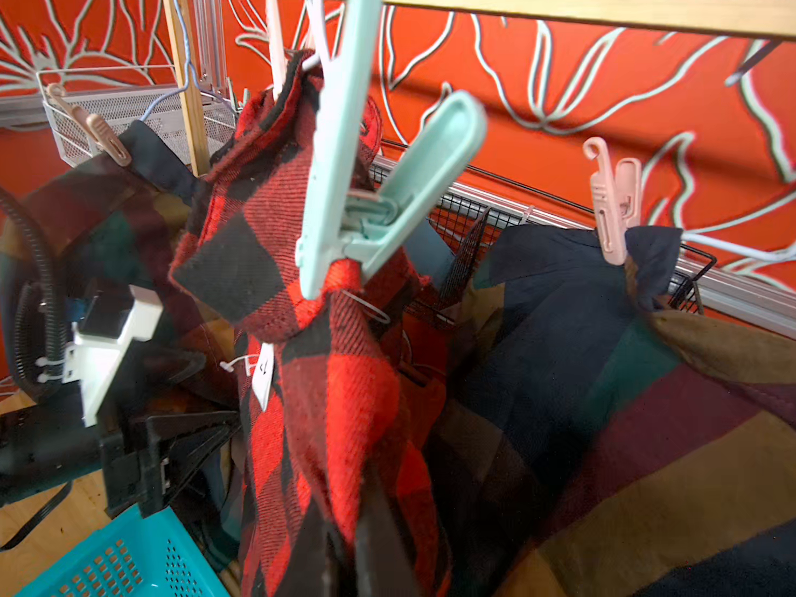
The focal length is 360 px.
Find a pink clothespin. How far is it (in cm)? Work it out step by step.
Pixel: (615, 185)
Edge pixels: (593, 203), (641, 195)
Size in pixels = √((641 − 593)² + (203 − 195)²) = 49 px
Actual size ≈ 2.9 cm
Depth = focal length × actual size / size in pixels = 360 × 2.9 / 49 = 21.3 cm
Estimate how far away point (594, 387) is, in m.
0.243
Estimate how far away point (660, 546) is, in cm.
17.2
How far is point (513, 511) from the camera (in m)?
0.282
